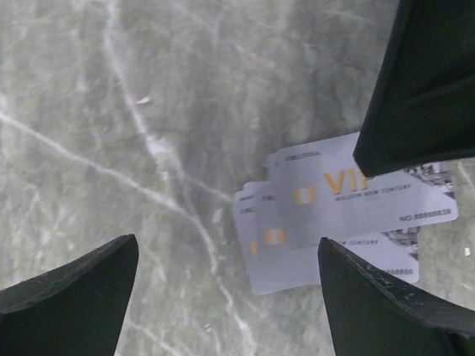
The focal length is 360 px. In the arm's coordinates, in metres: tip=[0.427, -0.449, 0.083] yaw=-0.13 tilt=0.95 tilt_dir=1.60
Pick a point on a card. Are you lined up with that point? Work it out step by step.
Card: at (340, 204)
Going straight down, the gripper lands at: (252, 238)
Gap right in the image ≈ 0.048 m
Gap up in the image ≈ 0.019 m
Image right, in the arm's axes = (cos(yaw), sin(yaw)) = (cos(-0.13), sin(-0.13)) = (0.992, -0.130)
Image up, in the arm's axes = (-sin(yaw), cos(yaw)) = (0.130, 0.992)
Move = gap right × image right + gap up × image up = 0.048 × (0.992, -0.130) + 0.019 × (0.130, 0.992) = (0.050, 0.013) m
New position = tip + move = (0.427, -0.449) + (0.050, 0.013) = (0.477, -0.436) m
Distance to move = √(0.050² + 0.013²) = 0.052 m
Lined up (within 0.02 m)? 0.052 ≥ 0.02, so no
